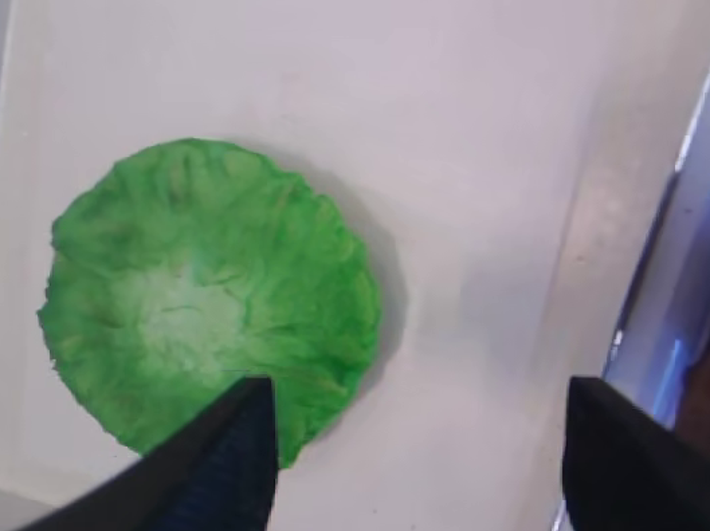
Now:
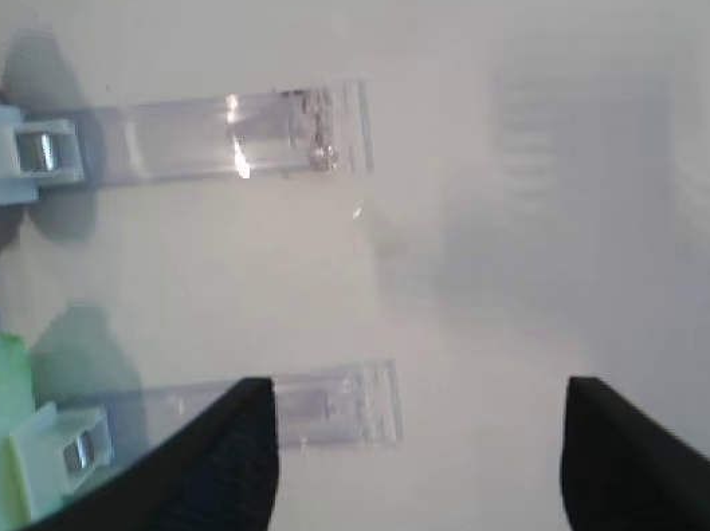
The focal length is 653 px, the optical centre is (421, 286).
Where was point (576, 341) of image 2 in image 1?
out of view
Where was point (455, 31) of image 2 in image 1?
out of view
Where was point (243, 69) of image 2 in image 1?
out of view
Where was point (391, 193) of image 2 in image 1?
out of view
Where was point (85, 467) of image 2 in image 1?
out of view
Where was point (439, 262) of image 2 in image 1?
out of view
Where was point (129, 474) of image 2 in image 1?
on the gripper
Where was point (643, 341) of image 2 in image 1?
out of view
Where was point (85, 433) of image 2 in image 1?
out of view
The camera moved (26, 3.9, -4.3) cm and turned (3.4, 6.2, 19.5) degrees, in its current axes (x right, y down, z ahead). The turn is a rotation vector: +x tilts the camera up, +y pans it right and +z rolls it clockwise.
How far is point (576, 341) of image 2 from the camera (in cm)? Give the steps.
Same point in image 1: out of view, so can't triangulate
Depth by eye ≈ 29.1 cm
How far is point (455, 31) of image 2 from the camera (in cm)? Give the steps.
Same point in image 1: out of view, so can't triangulate
Depth by eye ≈ 26.8 cm
